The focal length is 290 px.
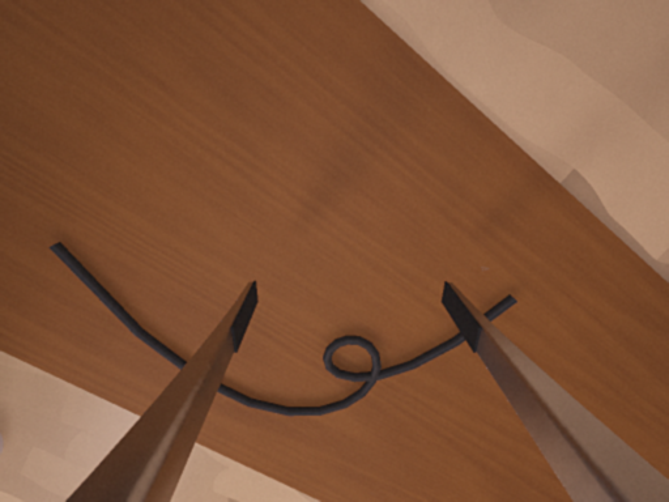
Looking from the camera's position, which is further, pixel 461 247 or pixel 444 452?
pixel 444 452

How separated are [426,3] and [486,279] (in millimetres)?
126

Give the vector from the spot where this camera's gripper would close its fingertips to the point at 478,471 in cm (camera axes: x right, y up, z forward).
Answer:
(9.6, -13.9, 7.5)

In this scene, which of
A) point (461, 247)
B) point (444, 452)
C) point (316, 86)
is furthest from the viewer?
point (444, 452)

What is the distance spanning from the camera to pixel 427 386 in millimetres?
183

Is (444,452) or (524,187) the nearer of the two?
(524,187)

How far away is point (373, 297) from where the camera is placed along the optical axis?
16.1 centimetres

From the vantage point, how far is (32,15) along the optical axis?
0.117 metres

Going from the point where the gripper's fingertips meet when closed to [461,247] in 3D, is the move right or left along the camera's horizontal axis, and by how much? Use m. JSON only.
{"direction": "right", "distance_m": 0.057}

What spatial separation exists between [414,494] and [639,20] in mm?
299

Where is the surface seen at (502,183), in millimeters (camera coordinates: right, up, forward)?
(78, 31, 137)

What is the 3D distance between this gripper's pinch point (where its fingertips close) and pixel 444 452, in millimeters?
156

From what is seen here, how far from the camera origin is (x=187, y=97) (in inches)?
4.99

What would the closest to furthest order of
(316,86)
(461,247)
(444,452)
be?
1. (316,86)
2. (461,247)
3. (444,452)

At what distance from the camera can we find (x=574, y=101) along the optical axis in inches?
4.94

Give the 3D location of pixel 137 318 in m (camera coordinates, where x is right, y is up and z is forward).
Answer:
(-0.113, -0.039, 0.169)

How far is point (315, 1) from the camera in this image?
0.114m

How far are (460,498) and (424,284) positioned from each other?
187 mm

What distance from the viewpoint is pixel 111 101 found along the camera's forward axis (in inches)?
5.03

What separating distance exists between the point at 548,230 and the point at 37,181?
0.249 metres

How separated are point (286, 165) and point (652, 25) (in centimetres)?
15.6

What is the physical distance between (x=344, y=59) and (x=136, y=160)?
10.4 cm

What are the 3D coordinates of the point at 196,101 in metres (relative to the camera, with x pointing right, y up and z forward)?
(-0.060, 0.065, 0.127)

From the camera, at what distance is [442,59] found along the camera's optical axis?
4.76 inches

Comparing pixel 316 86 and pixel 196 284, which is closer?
pixel 316 86

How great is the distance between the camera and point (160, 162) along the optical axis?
0.137m

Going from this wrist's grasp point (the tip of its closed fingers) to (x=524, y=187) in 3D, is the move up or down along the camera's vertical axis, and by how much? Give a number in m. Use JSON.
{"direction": "up", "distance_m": 0.048}
